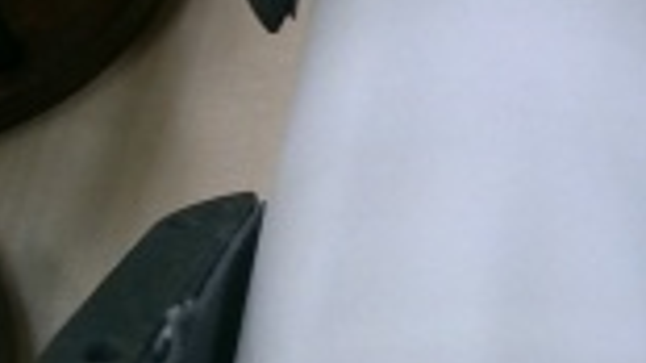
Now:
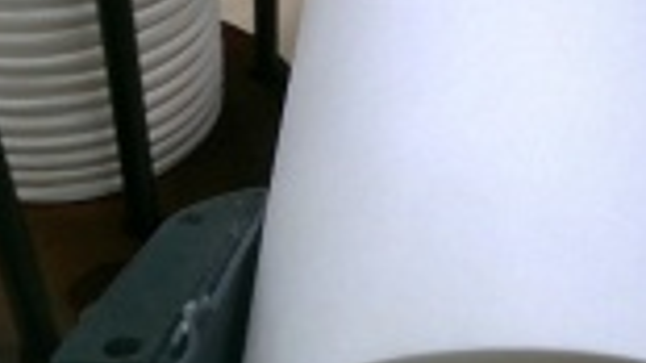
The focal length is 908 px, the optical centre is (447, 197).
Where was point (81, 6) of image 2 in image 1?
out of view
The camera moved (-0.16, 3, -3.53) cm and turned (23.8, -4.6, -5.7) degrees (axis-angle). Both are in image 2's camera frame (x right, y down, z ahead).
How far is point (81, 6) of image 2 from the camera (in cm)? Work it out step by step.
Match in image 1: out of view, so can't triangulate
Depth by eye ≈ 17.6 cm
